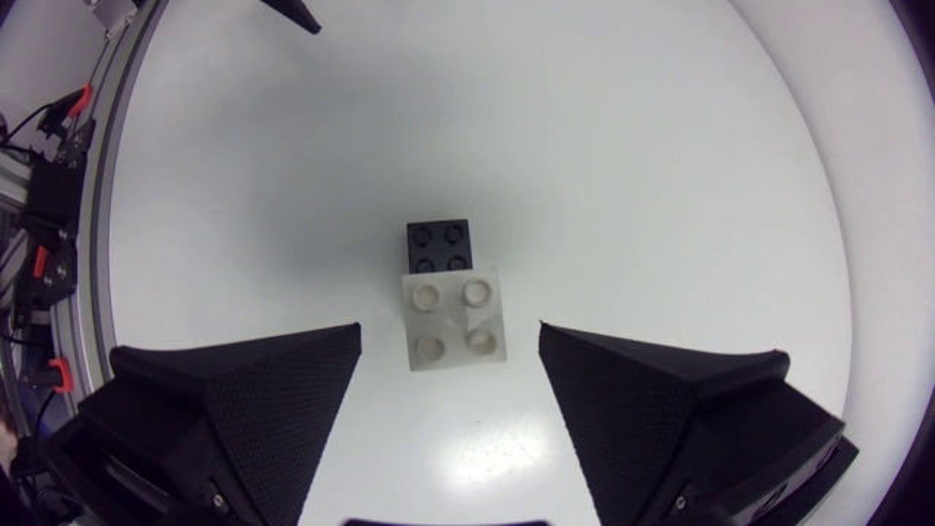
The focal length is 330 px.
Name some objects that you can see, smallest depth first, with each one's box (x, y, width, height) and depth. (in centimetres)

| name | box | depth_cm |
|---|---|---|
| white toy brick | [402, 269, 105, 102] | 10.4 |
| black toy brick | [406, 219, 67, 54] | 16.6 |

